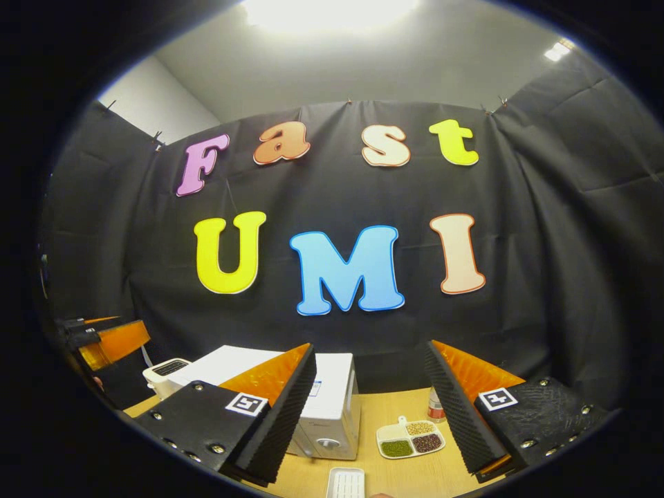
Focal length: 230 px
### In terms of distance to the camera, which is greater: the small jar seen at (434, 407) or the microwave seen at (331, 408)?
small jar

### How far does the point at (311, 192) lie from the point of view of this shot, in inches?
29.7

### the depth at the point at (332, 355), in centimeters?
53.4

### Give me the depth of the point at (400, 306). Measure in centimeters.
67.7

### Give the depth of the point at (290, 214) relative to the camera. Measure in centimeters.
75.4

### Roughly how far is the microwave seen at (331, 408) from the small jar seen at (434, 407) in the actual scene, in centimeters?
30.3

